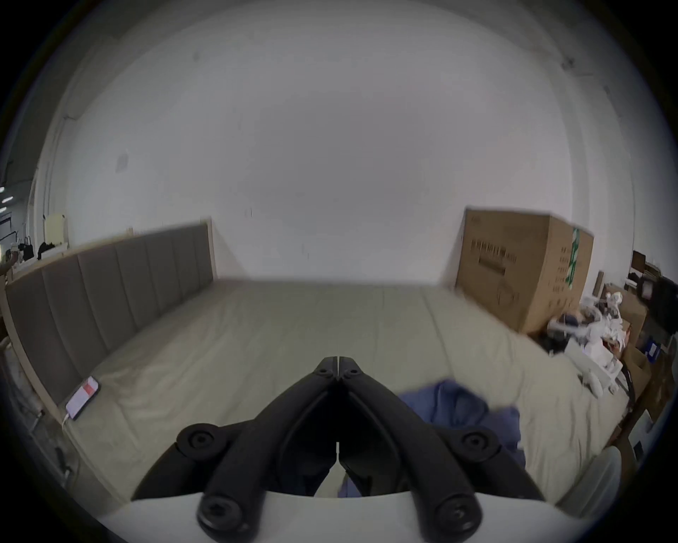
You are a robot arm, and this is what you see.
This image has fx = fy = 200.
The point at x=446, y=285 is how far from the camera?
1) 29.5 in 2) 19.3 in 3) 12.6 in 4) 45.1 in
4
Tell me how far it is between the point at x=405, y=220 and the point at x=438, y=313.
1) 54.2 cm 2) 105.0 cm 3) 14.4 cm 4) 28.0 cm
1
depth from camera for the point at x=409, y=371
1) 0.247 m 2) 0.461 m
2
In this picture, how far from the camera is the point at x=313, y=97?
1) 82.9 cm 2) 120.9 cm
1
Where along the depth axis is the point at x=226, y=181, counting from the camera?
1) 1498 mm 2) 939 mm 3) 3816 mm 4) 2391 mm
2
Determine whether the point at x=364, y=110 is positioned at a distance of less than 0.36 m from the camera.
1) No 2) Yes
1
